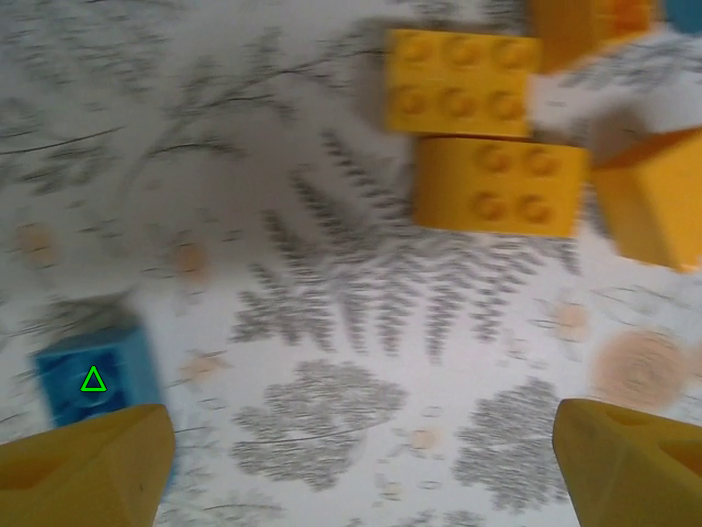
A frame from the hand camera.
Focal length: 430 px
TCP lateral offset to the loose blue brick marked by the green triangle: Left by 9.4 cm
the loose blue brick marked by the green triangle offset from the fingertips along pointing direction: 4.6 cm
